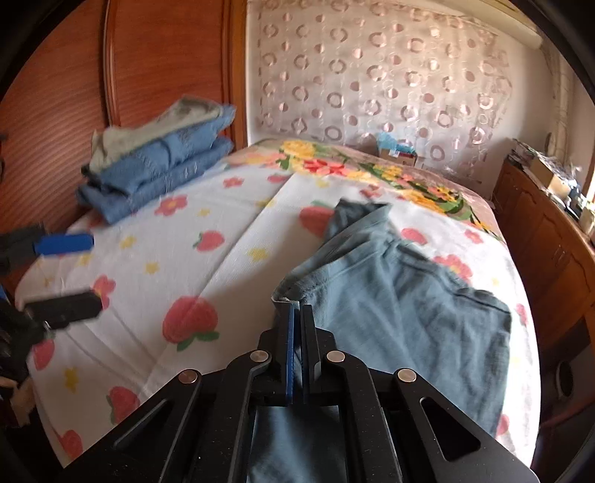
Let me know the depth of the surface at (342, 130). 181.8 centimeters
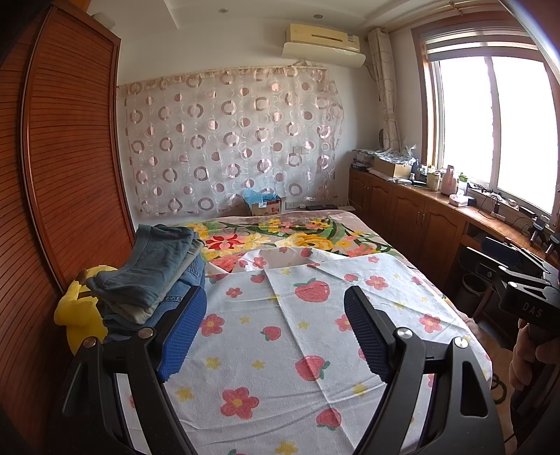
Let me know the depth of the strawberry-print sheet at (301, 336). 34.0 centimeters
